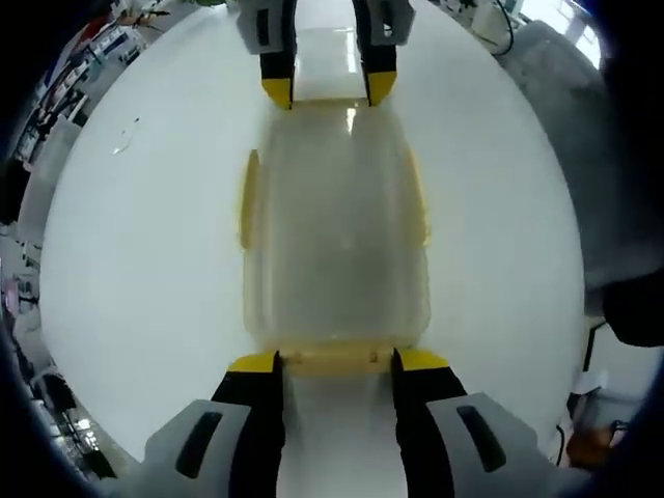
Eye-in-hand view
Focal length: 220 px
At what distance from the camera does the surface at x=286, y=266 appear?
13.0 cm

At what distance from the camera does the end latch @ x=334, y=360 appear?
10.8 cm

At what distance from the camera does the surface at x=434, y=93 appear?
16.6 cm

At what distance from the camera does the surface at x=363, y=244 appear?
13.3 cm

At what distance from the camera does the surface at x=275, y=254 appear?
13.1 cm

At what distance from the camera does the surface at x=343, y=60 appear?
17.7 cm

